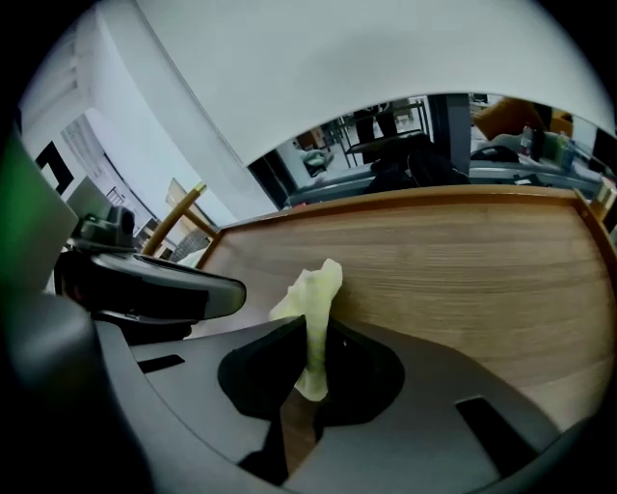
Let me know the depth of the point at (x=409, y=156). Approximately 40.3 centimetres.
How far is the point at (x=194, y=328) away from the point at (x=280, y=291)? Approximately 19.2 centimetres.
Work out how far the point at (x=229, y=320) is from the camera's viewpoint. Approximately 15.6 centimetres.
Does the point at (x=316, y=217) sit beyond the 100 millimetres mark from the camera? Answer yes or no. Yes.
